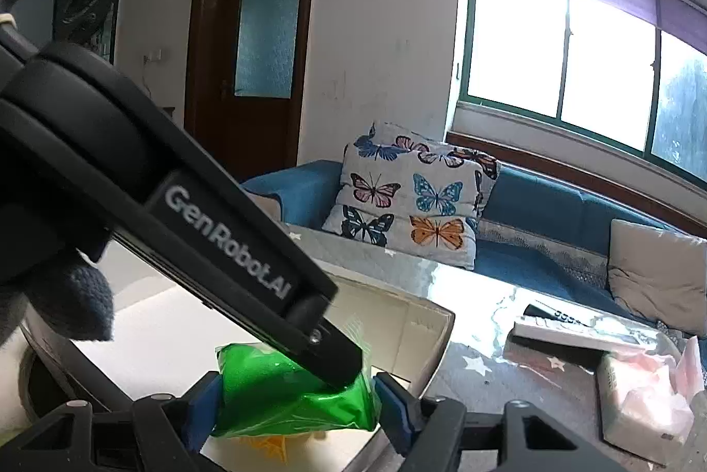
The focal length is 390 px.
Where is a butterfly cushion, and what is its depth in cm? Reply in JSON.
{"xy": [442, 239], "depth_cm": 138.6}
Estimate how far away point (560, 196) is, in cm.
140.5
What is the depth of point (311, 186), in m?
1.436
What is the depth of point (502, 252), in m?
1.492
